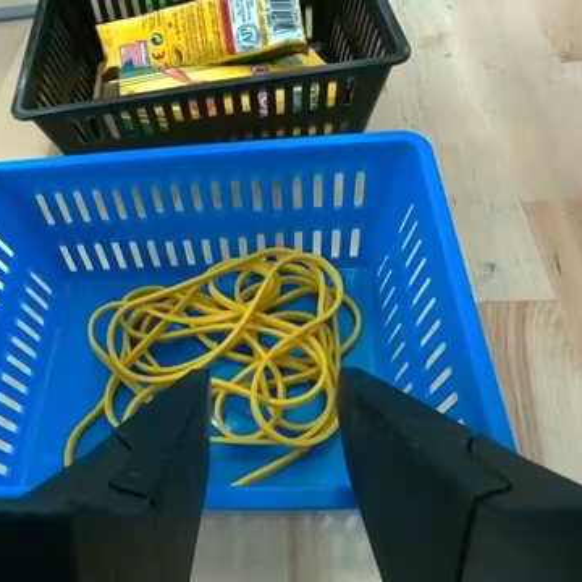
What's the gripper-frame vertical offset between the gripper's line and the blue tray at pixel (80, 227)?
Up: 1.3 cm
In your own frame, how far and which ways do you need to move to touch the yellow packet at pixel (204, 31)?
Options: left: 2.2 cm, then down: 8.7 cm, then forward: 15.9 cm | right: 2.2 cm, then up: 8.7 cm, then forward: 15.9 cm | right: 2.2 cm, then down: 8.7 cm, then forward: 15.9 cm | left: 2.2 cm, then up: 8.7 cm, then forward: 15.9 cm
left: 2.2 cm, then up: 8.7 cm, then forward: 15.9 cm
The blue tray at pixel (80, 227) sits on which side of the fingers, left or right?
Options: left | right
left
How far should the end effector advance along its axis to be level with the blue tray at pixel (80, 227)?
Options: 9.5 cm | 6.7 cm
9.5 cm
